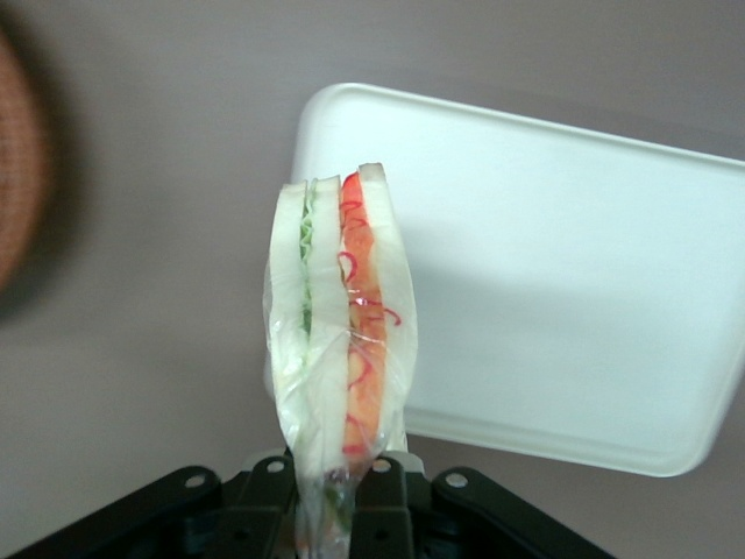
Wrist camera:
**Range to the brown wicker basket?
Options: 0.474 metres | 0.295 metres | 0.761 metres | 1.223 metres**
0.295 metres

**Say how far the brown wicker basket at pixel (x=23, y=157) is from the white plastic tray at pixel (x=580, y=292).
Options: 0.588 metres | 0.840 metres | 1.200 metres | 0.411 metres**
0.411 metres

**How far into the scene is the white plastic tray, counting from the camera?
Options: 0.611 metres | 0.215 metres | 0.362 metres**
0.362 metres

